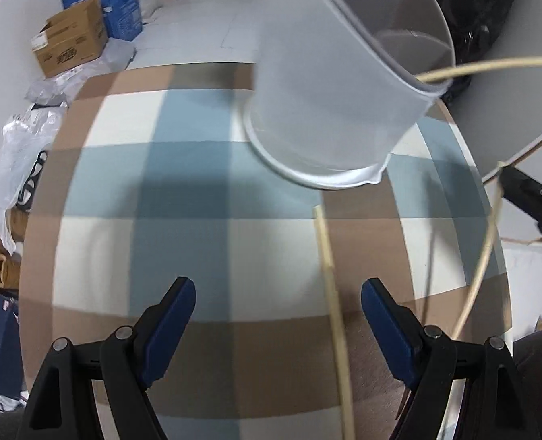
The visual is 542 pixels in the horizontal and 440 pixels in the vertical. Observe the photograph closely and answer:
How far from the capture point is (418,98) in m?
0.087

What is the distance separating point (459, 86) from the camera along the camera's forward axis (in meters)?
0.276

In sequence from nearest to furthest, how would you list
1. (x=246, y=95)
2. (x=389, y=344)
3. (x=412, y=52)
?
(x=389, y=344), (x=412, y=52), (x=246, y=95)

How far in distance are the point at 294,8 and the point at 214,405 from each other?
0.210 meters

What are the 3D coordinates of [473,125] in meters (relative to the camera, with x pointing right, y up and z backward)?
(0.350, 0.164, -0.299)

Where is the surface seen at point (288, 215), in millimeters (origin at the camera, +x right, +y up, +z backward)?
(12, 3, -173)

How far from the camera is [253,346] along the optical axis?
5.42 inches

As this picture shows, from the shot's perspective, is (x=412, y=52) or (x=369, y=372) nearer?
(x=412, y=52)

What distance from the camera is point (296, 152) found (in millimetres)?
151

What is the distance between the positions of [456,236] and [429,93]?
0.540 feet

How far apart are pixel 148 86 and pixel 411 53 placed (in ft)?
0.742

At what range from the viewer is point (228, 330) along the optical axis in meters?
0.139

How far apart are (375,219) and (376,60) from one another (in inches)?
5.13

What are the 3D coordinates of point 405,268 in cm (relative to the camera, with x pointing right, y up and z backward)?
(10.4, -3.8, -17.0)

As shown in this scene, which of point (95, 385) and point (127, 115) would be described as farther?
point (127, 115)

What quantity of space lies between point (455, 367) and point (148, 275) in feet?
0.536

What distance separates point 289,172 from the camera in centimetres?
16.9

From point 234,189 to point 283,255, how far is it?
0.058 metres

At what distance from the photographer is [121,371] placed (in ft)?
0.171

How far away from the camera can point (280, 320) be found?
0.479 ft

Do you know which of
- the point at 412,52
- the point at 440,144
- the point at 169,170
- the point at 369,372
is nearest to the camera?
the point at 412,52

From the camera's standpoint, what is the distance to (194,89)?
20.4 centimetres

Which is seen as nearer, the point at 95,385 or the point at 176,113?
the point at 95,385
